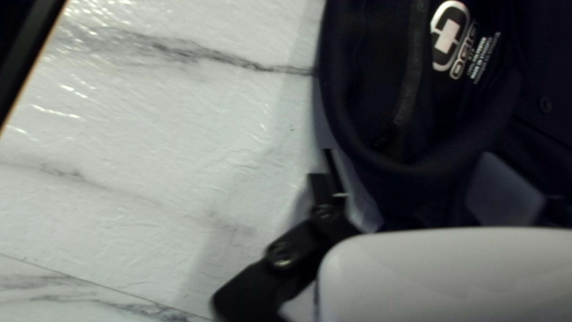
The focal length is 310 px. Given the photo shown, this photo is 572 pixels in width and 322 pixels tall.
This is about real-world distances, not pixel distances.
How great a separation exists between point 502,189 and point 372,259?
0.302ft

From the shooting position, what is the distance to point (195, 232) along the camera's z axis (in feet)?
0.54

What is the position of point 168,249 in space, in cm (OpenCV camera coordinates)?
(-5.6, 4.5, 16.3)

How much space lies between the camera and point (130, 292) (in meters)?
0.16

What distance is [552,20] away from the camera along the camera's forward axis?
0.20 meters

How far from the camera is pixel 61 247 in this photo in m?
0.15

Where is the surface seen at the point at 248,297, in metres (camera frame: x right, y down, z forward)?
(-0.008, 0.038, 0.090)

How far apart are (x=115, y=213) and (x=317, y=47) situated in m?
0.13

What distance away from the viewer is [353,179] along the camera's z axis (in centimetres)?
18.6

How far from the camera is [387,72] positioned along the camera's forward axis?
161mm

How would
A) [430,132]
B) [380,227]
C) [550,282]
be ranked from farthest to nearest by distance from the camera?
1. [380,227]
2. [430,132]
3. [550,282]

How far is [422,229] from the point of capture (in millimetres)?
189

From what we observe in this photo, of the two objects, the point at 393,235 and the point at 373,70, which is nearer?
the point at 393,235

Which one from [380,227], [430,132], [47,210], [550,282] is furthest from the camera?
[380,227]

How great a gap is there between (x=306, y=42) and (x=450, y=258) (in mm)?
127

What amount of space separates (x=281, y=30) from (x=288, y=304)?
6.10 inches

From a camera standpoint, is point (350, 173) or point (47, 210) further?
point (350, 173)

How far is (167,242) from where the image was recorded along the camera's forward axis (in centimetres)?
16.2

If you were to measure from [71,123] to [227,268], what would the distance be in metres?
0.10

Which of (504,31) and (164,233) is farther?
(504,31)

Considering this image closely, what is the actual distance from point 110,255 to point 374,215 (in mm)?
148

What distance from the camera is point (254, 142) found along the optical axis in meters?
0.17

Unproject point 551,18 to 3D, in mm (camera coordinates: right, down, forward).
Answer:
(174, -92, 199)
